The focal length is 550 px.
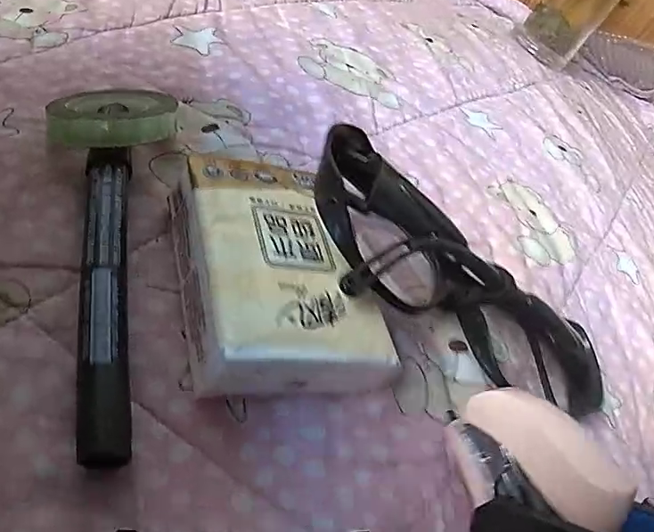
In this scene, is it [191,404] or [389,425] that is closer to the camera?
[191,404]

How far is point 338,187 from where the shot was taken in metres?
0.16

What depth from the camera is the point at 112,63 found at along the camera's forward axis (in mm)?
223

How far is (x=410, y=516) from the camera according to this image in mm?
147

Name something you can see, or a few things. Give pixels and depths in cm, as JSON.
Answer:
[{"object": "pink bear-print quilt", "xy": [553, 175], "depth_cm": 33.9}, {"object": "black marker", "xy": [102, 316], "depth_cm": 13.4}]

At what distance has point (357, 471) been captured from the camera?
14.9 centimetres

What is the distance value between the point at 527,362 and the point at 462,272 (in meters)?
0.05

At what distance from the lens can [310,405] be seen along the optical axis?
15.5 cm

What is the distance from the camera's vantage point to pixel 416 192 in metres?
0.18

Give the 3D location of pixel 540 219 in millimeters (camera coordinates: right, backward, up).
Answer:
(118, -290, 31)

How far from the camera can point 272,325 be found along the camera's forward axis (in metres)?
0.14

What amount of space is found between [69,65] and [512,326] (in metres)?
0.22

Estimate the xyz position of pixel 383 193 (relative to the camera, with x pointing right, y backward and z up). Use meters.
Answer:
(0.017, -0.167, 0.022)

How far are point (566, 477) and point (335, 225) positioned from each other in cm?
9.6

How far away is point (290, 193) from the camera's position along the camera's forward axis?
0.17m

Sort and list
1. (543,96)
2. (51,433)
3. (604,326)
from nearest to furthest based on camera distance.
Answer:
(51,433) < (604,326) < (543,96)

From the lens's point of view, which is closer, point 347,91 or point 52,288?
point 52,288

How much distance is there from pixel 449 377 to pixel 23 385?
137 millimetres
